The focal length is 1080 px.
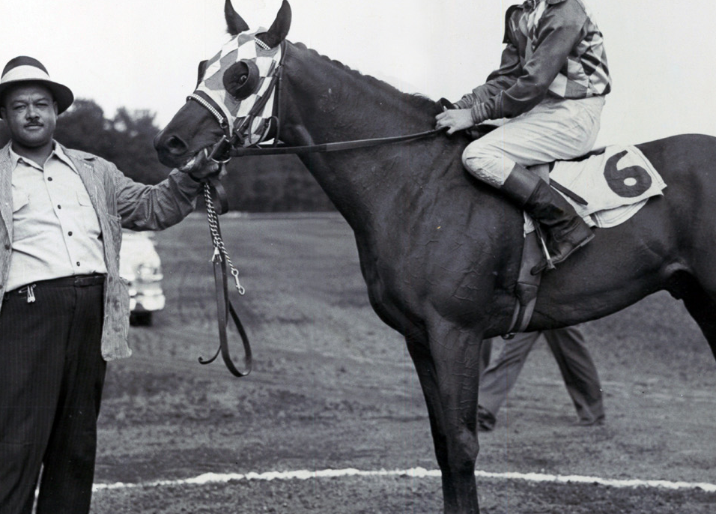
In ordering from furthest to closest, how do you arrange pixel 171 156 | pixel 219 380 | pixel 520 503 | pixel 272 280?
pixel 272 280, pixel 219 380, pixel 520 503, pixel 171 156

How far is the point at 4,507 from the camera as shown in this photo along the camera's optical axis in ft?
14.1

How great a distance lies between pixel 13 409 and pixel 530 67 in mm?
2485

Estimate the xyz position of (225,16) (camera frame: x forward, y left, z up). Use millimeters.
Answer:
(4632, 561, 1017)

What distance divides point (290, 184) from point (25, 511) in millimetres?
12579

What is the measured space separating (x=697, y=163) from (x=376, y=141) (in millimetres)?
1451

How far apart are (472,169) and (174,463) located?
3.54 meters

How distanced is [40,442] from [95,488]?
6.72ft

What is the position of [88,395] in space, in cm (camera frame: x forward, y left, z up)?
(452, 111, -57)

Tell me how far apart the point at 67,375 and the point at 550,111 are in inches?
90.8

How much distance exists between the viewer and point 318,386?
10.3 meters

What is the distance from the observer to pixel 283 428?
8376 millimetres

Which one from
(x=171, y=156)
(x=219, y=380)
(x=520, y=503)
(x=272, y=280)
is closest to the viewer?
(x=171, y=156)

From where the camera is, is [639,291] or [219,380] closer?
[639,291]

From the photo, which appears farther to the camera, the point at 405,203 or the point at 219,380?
the point at 219,380

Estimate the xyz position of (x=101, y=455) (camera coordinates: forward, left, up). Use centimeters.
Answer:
(738, 172, -133)

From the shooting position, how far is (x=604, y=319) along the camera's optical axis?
15.0 meters

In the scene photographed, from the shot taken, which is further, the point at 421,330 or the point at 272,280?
the point at 272,280

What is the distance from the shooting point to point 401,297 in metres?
4.54

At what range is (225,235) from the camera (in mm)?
25921

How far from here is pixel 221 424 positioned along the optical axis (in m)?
8.54

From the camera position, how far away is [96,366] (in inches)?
178

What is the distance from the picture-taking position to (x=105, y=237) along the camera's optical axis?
4.50 m
